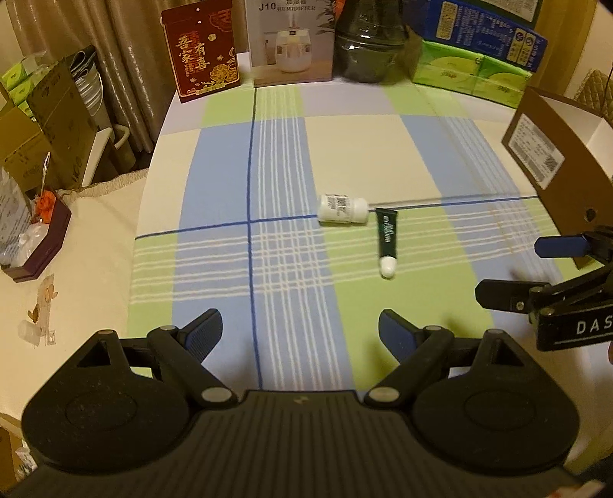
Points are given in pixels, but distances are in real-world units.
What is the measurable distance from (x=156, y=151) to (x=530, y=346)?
502 mm

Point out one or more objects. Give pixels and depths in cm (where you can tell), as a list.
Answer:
- white bottle (342, 209): 26.5 cm
- checked cloth (345, 153): 33.2 cm
- dark green tube (387, 239): 25.9 cm
- brown box (556, 176)

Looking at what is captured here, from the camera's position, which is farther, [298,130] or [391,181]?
[298,130]

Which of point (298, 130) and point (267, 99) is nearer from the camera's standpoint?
point (298, 130)

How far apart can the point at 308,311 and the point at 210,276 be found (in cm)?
9.4

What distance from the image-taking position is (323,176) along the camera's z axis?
312 mm

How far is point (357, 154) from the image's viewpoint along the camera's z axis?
332 mm

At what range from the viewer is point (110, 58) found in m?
0.91

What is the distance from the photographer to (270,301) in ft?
0.78

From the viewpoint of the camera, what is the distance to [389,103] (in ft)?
1.30

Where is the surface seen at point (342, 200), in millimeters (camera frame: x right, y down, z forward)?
(40, -40, 266)

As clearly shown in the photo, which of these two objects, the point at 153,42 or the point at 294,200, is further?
the point at 153,42

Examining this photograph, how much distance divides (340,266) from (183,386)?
0.20 m

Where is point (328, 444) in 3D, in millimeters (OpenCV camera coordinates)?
(5, 39, 45)

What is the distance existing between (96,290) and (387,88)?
72.7 centimetres

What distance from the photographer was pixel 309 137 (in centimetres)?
34.8

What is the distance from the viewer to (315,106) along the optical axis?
15.22 inches

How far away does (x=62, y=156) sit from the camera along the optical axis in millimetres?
665
